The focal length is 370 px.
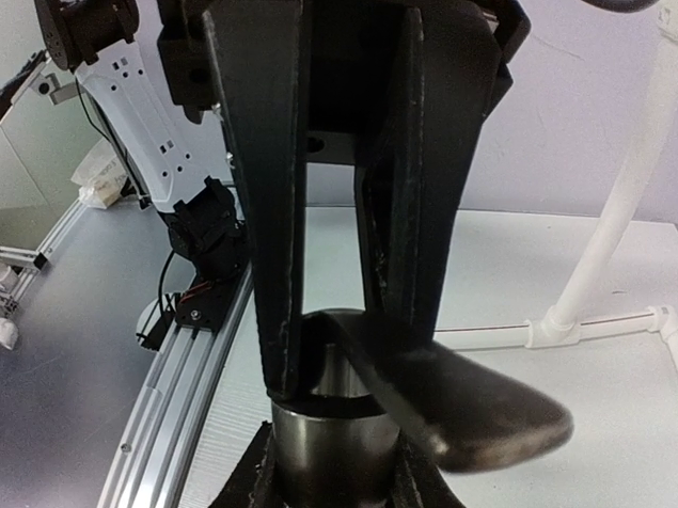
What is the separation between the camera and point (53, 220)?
4.983 feet

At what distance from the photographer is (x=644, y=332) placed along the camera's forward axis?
1.169ft

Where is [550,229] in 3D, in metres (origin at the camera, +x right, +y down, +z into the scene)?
(0.324, -0.037, 0.500)

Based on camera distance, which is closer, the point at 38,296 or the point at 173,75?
the point at 173,75

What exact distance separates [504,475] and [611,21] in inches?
21.03

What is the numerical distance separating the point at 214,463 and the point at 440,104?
15.90 inches

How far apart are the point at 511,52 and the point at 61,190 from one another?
1857 millimetres

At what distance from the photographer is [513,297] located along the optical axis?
0.43m

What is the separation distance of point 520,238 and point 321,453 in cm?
51.3

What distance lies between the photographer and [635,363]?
0.33m

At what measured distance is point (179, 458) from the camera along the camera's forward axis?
0.34 metres

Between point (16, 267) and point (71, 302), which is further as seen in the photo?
point (16, 267)

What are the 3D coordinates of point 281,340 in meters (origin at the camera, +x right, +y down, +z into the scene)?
(-0.010, 0.015, 0.062)

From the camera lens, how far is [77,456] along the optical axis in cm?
33.8

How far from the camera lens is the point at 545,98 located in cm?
41.1

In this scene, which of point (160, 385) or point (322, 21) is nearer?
point (322, 21)

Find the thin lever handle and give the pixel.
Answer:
(468, 409)

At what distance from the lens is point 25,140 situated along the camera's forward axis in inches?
45.43
